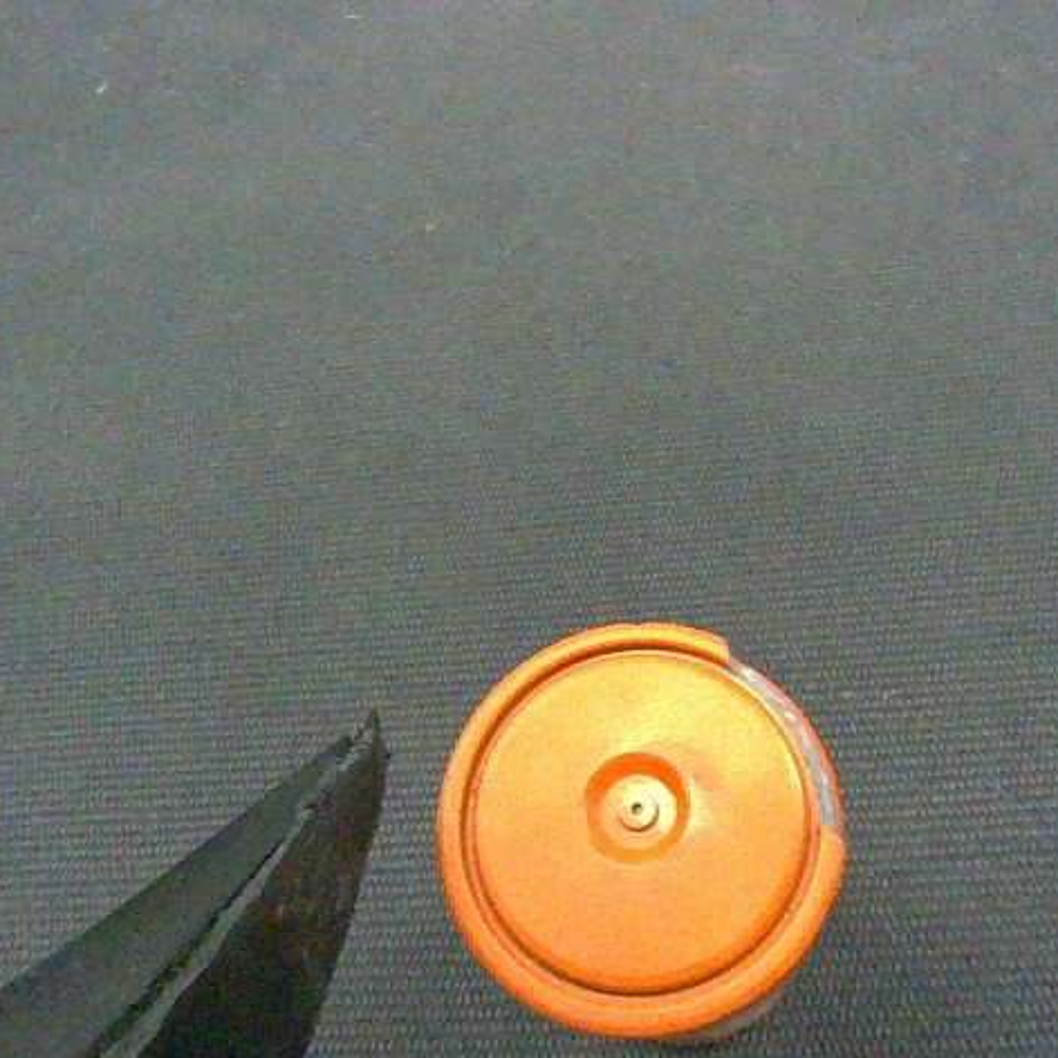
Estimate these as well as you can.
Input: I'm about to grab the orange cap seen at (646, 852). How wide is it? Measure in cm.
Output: 4.4 cm
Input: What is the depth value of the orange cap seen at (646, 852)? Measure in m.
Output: 0.097 m
